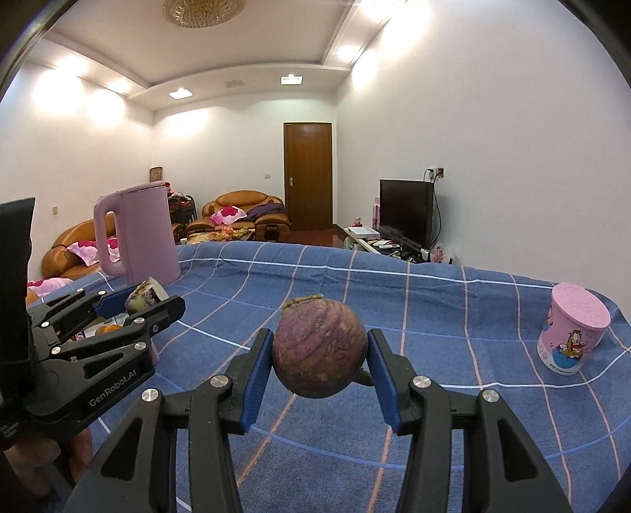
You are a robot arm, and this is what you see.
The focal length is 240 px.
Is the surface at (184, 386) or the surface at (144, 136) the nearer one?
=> the surface at (184, 386)
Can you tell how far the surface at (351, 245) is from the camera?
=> 2.39 m
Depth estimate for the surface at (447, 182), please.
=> 1.35 m
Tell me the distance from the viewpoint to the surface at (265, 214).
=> 3.43 m
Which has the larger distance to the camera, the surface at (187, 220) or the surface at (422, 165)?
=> the surface at (187, 220)
